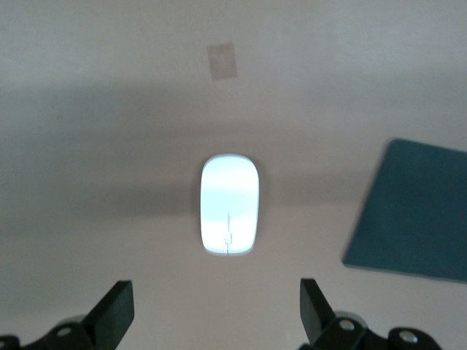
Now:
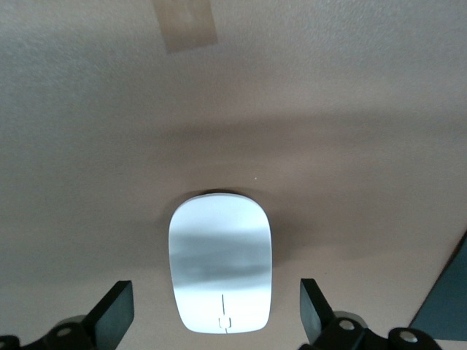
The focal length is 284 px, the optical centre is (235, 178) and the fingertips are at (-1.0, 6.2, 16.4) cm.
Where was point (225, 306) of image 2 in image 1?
[230, 225]
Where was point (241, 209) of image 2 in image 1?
[242, 167]
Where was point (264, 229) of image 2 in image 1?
[255, 181]
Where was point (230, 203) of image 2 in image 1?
[237, 161]
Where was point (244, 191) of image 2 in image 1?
[245, 157]
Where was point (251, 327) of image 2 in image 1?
[243, 246]
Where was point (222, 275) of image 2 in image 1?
[229, 207]
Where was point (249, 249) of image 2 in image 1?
[246, 192]
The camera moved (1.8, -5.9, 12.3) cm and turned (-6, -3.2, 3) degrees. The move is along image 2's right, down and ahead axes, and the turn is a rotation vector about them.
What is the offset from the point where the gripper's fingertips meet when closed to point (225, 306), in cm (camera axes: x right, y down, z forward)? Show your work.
Match in image 1: (230, 225)
Lens distortion: small
With the camera's turn undone = (230, 225) rotated by (6, 3.2, -3) degrees = (248, 195)
Disparity in y = 195 - 306 = -111 px
Pixels from centre = 195 - 178 = 17 px
Depth = (focal length * move down - pixels from centre * move ahead) / disparity = (284 * (-5.9) - 17 * 12.3) / (-111) = (-1675.6 - 209.1) / (-111) = -1884.7 / (-111) = 17.0 cm
Right of the camera = (x - centre x) * depth / focal length = (225 - 235) * 17.0 / 284 = -0.6 cm
Down from the camera = (y - centre y) * depth / focal length = (306 - 178) * 17.0 / 284 = 7.7 cm
Offset = (right, down, depth) - fingertips = (-0.6, 7.7, 17.0) - (-1.0, 6.2, 16.4) = (0.4, 1.5, 0.6) cm
Between the fingers? maybe
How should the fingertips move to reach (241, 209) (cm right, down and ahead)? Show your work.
Match in image 1: (242, 167)
Lens distortion: small
With the camera's turn undone = (242, 167) rotated by (6, 3.2, -3) degrees = (257, 136)
Disparity in y = 136 - 209 = -73 px
Pixels from centre = 136 - 178 = -42 px
Depth = (focal length * move down - pixels from centre * move ahead) / disparity = (284 * (-5.9) - (-42) * 12.3) / (-73) = (-1675.6 - (-516.6)) / (-73) = -1159 / (-73) = 15.9 cm
Right of the camera = (x - centre x) * depth / focal length = (241 - 235) * 15.9 / 284 = 0.3 cm
Down from the camera = (y - centre y) * depth / focal length = (209 - 178) * 15.9 / 284 = 1.7 cm
Offset = (right, down, depth) - fingertips = (0.3, 1.7, 15.9) - (-1.0, 6.2, 16.4) = (1.3, -4.5, -0.5) cm
Between the fingers? no
